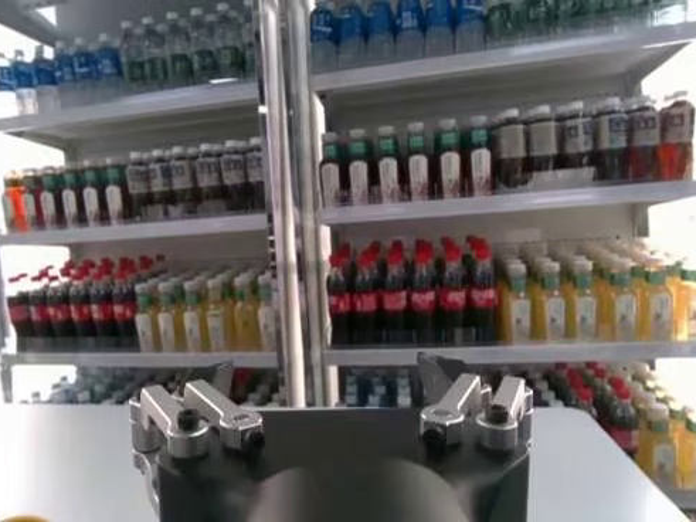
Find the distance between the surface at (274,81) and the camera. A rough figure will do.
Estimated at 108 cm.
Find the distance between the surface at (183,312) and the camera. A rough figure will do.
Estimated at 128 cm.
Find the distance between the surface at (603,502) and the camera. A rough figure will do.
Estimated at 45 cm.
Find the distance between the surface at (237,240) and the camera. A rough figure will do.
Estimated at 155 cm.
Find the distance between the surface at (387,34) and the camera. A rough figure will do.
Estimated at 120 cm.
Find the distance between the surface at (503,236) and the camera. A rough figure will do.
Estimated at 146 cm.
